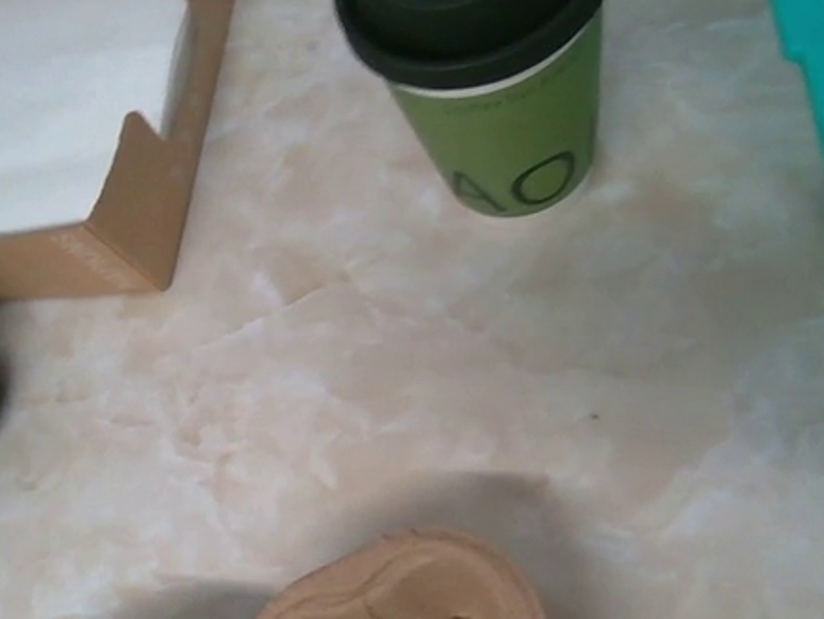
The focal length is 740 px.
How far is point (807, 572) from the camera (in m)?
0.246
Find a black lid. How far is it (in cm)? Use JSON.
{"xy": [425, 23], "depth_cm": 21.1}
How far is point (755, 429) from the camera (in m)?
0.265
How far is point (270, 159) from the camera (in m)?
0.369
